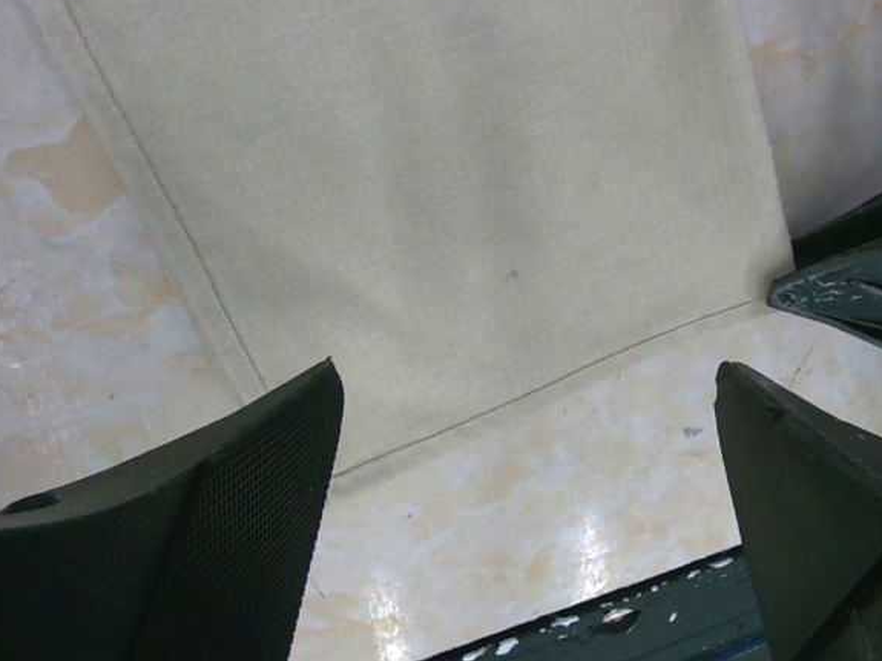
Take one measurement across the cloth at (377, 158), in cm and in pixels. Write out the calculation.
Actual size ~ 24.9 cm
Opposite edges: (142, 206), (753, 83)
Size in the image = sqrt((753 - 142)**2 + (206 - 83)**2) = 623 px
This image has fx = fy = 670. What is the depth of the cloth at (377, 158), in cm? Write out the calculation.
Distance = focal length * actual size / size in the image = 670 * 24.9 / 623 = 26.8 cm
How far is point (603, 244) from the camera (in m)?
0.293
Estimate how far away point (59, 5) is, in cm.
20.9
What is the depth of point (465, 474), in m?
0.298
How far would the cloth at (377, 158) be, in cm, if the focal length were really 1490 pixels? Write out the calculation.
Distance = focal length * actual size / size in the image = 1490 * 24.9 / 623 = 59.6 cm
